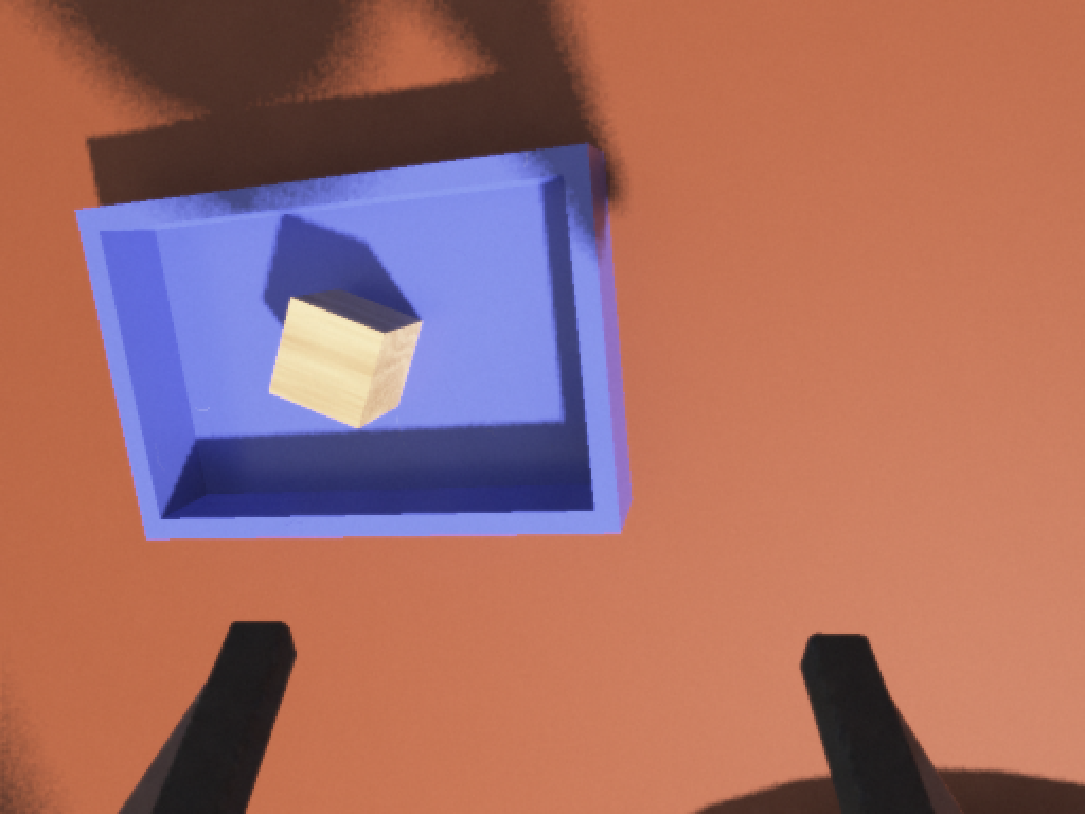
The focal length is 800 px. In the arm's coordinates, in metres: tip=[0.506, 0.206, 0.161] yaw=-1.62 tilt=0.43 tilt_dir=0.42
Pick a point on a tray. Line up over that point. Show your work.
Tray: at (465, 380)
Spot straight below the gripper: (612, 490)
Error right in the image: about -0.039 m
Error up in the image: about 0.018 m
Image right, in the arm's axes = (cos(yaw), sin(yaw)) = (cos(-1.62), sin(-1.62)) = (-0.049, -0.999)
Image up, in the arm's axes = (-sin(yaw), cos(yaw)) = (0.999, -0.049)
Move = error right * image right + error up * image up = -0.039 * (-0.049, -0.999) + 0.018 * (0.999, -0.049) = (0.020, 0.038) m
Goal = tip + move = (0.506, 0.206) + (0.020, 0.038) = (0.526, 0.244) m
Distance to move = sqrt(0.020^2 + 0.038^2) = 0.043 m
Lined up before the move (within 0.02 m)? 0.043 >= 0.02, so no
